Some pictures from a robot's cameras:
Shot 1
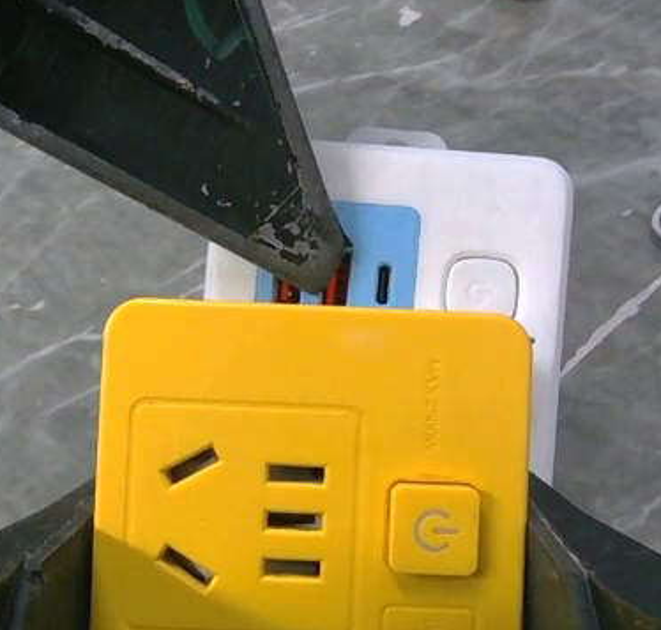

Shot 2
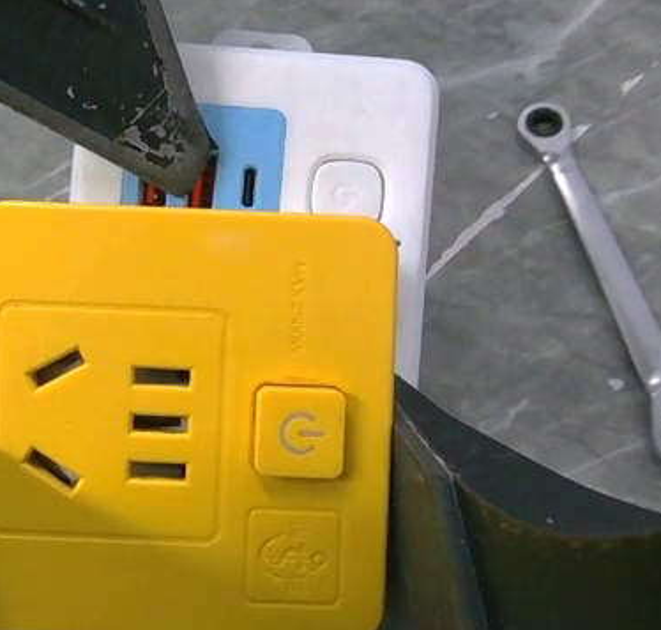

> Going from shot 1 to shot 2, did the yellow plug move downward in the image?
no
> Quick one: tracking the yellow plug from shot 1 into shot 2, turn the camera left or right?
left
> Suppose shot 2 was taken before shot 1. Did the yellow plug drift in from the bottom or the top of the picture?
the top
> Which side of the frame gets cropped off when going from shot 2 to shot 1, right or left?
right
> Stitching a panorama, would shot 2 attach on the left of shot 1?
no
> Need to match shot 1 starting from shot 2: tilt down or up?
up
